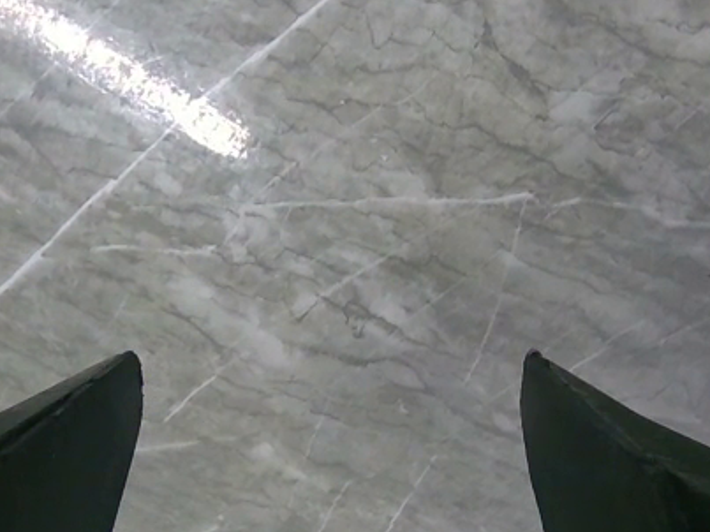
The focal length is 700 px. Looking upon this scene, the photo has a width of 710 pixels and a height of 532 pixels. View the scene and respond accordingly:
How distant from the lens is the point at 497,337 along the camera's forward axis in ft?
0.766

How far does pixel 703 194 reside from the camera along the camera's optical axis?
208mm

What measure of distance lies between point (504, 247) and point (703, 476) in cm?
14.5

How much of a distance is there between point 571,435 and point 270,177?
143mm

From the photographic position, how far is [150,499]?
0.281m

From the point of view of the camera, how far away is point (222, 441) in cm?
26.6

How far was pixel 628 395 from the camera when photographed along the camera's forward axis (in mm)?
233

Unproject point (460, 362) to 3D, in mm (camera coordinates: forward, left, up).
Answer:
(239, -36, -33)

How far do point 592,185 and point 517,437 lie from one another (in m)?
0.093

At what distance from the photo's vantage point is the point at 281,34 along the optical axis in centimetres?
21.3

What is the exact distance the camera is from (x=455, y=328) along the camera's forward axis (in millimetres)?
235

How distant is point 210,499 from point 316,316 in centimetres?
9.5

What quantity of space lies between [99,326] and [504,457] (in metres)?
0.157

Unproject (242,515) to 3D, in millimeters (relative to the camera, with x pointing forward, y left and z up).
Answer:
(276, 45, -101)

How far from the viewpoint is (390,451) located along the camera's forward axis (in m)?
0.255

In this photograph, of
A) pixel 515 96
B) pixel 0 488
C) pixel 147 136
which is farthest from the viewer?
pixel 147 136

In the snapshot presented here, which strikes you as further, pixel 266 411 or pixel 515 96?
pixel 266 411

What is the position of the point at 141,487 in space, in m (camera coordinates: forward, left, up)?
(0.279, 0.087, -0.090)

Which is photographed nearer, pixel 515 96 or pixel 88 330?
pixel 515 96

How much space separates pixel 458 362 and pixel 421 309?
0.023 m

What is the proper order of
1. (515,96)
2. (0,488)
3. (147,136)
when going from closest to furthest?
1. (0,488)
2. (515,96)
3. (147,136)

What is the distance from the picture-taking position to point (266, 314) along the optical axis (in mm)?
244

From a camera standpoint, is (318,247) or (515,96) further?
(318,247)
